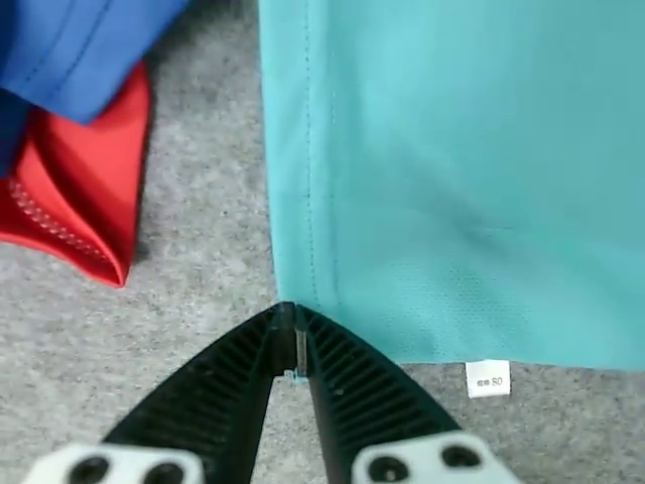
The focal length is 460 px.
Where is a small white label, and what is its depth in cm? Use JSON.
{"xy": [487, 381], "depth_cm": 17.2}
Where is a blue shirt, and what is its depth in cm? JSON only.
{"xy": [71, 49], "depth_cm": 10.6}
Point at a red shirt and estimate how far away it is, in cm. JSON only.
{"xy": [81, 191], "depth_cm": 13.6}
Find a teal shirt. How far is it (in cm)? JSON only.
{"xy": [454, 171], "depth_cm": 13.4}
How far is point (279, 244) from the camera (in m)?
0.139
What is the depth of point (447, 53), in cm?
12.5
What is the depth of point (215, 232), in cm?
14.7
